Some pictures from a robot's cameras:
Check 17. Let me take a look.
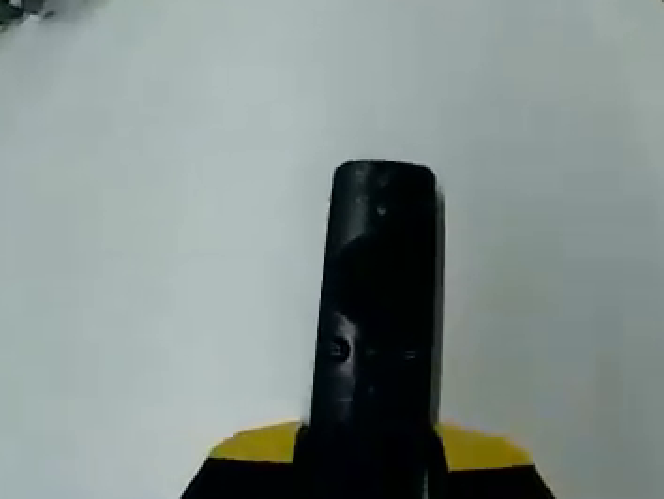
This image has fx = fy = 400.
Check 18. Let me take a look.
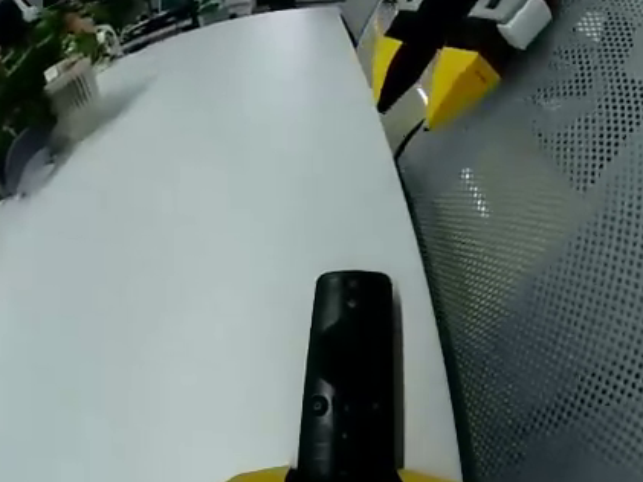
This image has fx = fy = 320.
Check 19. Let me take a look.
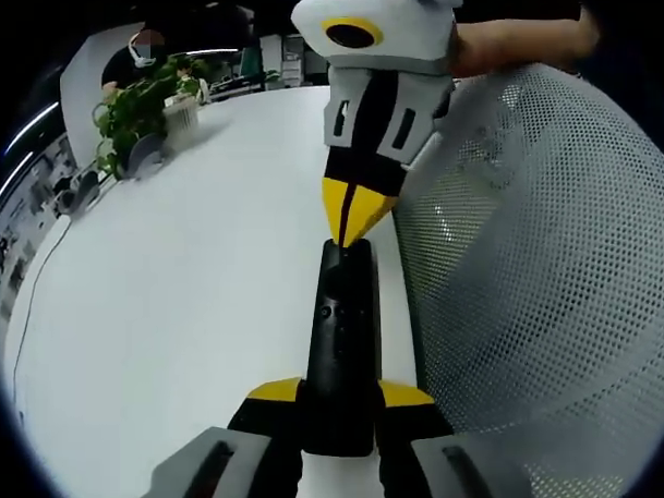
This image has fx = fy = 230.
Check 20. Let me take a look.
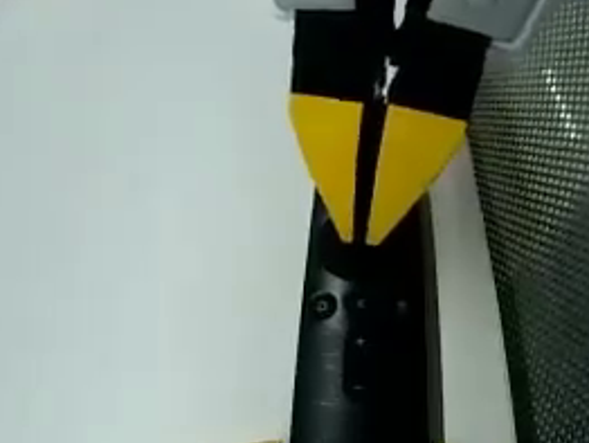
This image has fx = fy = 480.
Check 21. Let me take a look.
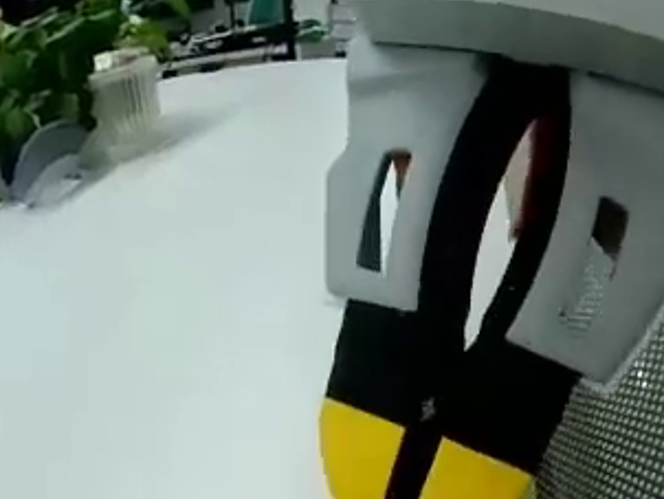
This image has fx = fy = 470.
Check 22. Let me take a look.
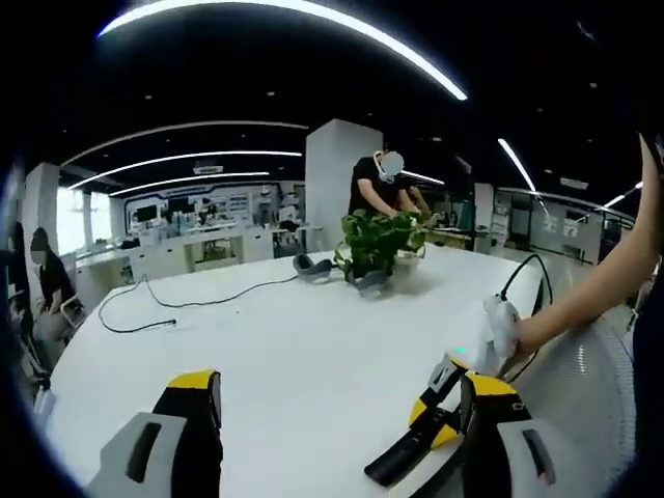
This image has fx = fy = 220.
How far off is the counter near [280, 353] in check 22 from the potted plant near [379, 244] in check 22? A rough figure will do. 0.48 m or so.
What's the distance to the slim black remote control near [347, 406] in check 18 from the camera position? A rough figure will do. The slim black remote control near [347, 406] in check 18 sits about 0.10 m away.
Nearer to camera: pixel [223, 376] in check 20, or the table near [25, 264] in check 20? Pixel [223, 376] in check 20 sits closer.
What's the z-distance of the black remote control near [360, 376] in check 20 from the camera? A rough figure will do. The camera is 0.12 m from the black remote control near [360, 376] in check 20.
